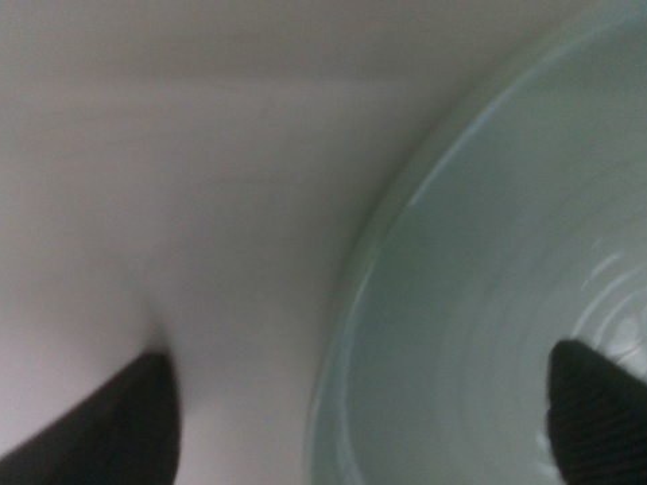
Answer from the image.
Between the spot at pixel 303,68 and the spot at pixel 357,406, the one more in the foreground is the spot at pixel 303,68.
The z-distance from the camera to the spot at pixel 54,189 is 11 cm.
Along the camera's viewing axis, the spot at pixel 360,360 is 14 cm out.
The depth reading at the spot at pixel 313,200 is 12 cm.
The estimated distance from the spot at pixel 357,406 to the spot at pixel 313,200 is 5 cm.
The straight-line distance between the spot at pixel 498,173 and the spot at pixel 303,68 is 5 cm.
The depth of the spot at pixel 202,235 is 12 cm.
